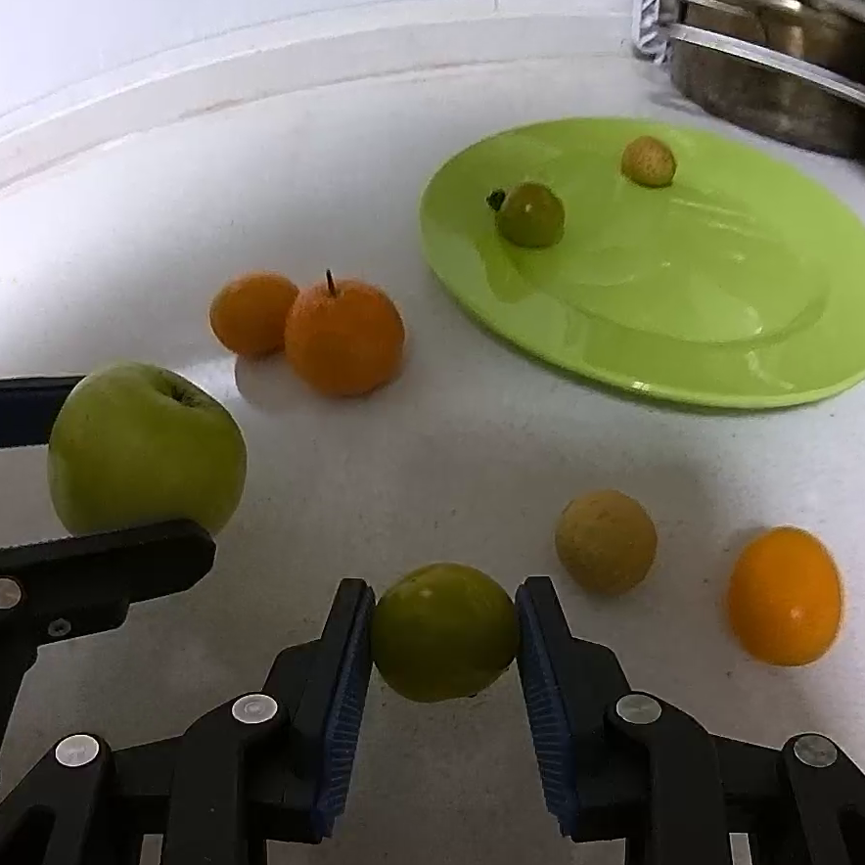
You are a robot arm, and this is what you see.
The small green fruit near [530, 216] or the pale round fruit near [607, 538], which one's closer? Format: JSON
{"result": "pale round fruit"}
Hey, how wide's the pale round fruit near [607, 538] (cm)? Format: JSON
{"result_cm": 2.5}
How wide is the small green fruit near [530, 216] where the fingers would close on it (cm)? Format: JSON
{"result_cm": 2.8}
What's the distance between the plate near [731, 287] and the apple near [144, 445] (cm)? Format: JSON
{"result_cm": 22.5}
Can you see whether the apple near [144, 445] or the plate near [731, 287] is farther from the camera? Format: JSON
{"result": "plate"}
